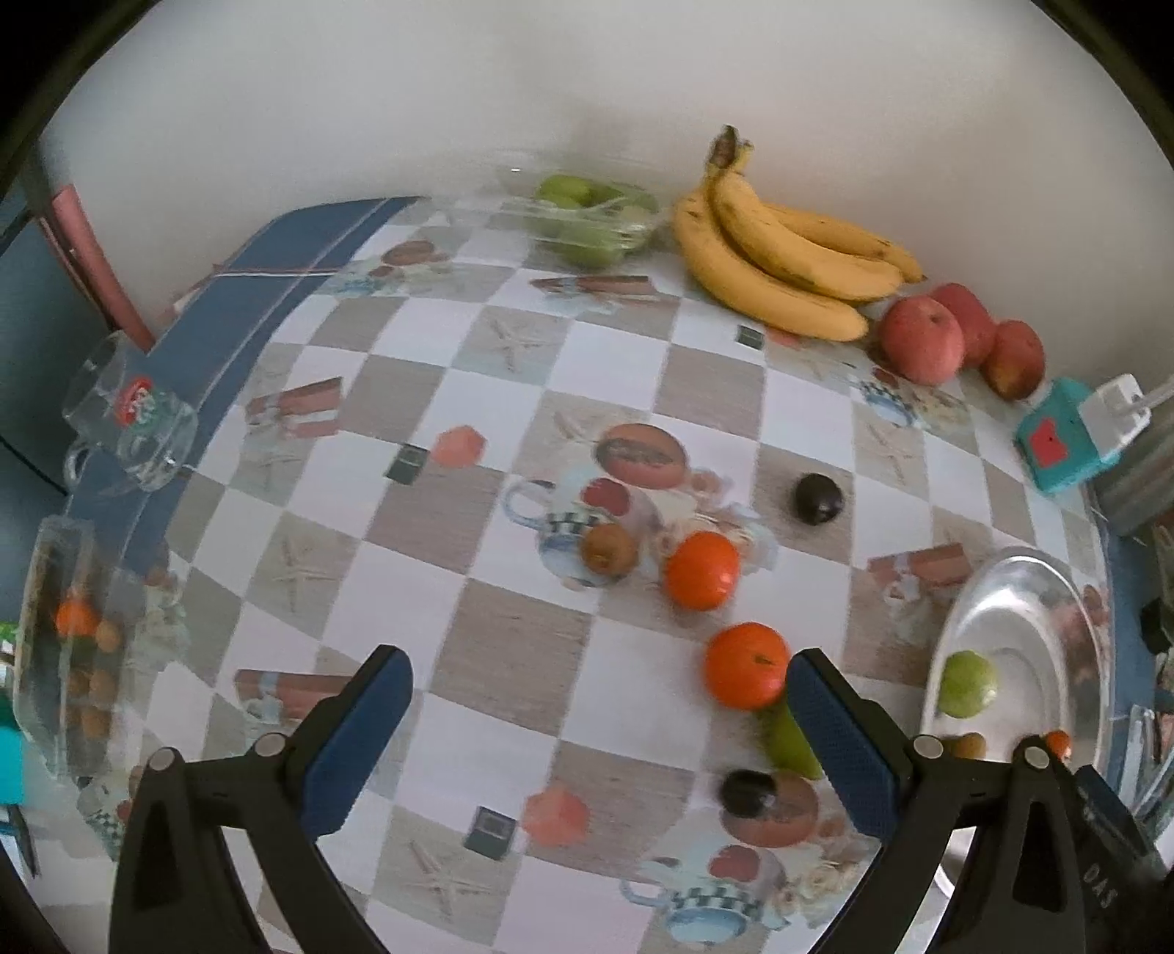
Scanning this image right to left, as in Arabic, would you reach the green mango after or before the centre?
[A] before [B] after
[A] before
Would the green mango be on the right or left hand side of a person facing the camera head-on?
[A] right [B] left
[B] left
